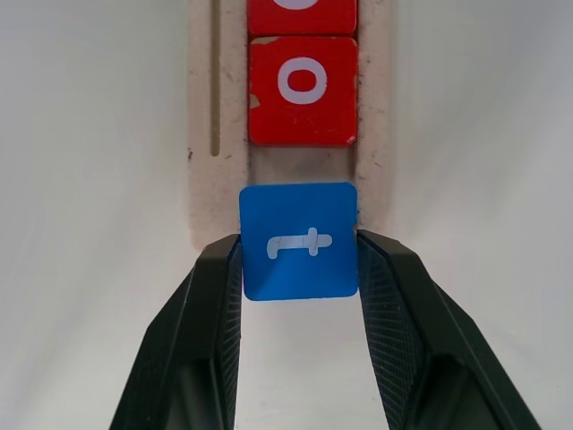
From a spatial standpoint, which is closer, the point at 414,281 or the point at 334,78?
the point at 414,281

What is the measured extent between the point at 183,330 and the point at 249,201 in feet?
0.137

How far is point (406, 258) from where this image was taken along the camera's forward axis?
0.245 ft

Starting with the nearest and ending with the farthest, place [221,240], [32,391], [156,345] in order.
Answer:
[156,345] < [221,240] < [32,391]

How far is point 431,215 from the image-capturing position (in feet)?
0.382

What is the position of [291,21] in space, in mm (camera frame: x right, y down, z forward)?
(3, -56, 102)

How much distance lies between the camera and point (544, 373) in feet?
0.420

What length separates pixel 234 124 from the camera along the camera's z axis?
110 mm

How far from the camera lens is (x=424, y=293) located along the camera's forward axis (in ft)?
0.217

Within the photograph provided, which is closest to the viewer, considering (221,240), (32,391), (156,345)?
(156,345)

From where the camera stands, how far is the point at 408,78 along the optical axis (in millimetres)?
115

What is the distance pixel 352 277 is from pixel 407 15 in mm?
86

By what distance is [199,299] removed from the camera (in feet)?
0.220

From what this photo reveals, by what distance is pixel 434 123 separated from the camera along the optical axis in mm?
115

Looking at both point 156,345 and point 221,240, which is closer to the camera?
point 156,345

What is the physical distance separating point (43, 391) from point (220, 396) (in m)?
0.116

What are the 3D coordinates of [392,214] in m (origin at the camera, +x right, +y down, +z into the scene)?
(0.037, 0.000, 0.117)

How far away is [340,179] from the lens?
112mm

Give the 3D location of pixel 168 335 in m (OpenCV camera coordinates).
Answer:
(-0.020, 0.021, 0.062)

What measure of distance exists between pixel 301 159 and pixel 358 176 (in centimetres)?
1.9

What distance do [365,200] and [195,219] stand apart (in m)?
0.055

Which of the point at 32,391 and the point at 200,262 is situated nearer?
the point at 200,262

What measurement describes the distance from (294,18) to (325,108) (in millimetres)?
28
